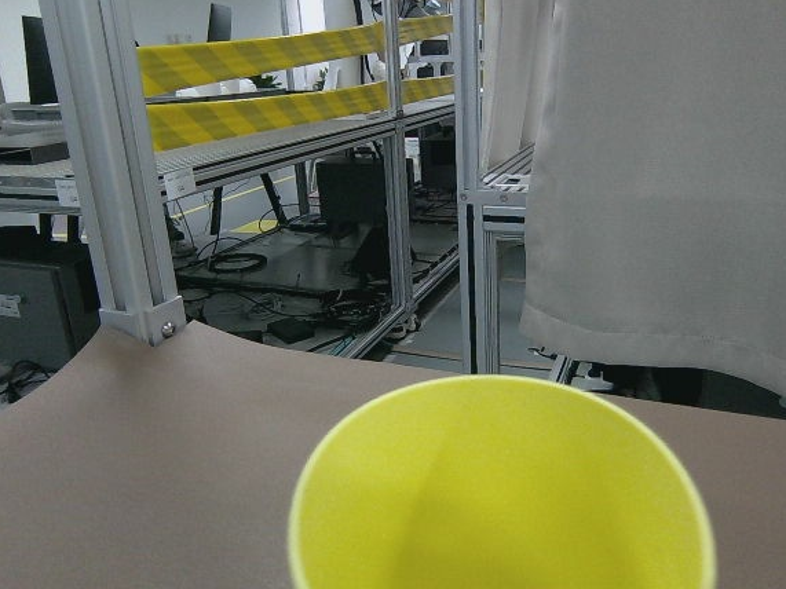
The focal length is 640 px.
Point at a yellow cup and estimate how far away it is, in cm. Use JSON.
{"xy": [485, 482], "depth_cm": 16.8}
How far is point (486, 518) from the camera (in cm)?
17.0
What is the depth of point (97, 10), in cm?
32.1
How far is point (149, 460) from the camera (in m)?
0.29
